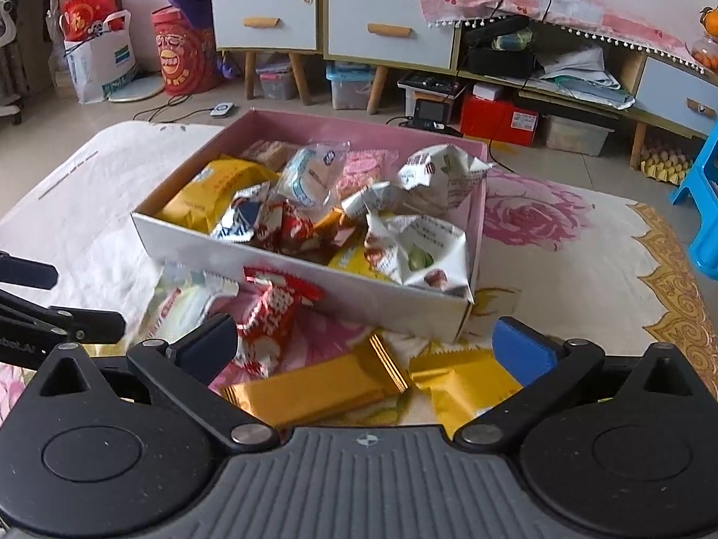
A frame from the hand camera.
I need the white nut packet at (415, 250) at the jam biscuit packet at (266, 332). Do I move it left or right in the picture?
left

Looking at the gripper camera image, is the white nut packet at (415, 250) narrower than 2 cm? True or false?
False.

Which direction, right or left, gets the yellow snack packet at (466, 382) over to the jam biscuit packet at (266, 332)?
left

